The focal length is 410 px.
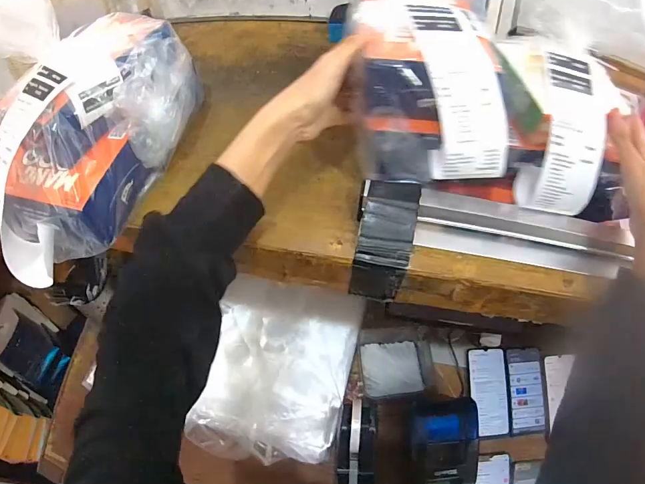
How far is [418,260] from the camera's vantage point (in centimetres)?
34.0

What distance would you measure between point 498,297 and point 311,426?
39.7cm

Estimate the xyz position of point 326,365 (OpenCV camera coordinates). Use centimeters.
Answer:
(0.8, 20.2, 65.3)

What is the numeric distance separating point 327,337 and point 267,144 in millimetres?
442

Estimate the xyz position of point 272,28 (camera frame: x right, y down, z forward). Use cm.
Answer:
(-7.2, -32.6, 56.5)

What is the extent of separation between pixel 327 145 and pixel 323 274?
136 millimetres

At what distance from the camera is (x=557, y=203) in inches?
12.69

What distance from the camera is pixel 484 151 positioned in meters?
0.296

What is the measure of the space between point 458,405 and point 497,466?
0.526ft

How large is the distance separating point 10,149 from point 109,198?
10.7 cm

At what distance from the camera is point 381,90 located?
313mm

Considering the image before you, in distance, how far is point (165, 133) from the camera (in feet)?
1.218

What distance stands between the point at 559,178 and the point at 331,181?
210 millimetres

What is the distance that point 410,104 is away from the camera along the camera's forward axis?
1.035ft

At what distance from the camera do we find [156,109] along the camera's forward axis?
35.5 cm

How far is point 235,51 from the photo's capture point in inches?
21.08

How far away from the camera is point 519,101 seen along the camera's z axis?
1.018ft

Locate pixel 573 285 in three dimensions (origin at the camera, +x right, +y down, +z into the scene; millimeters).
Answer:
(230, 38, 326)
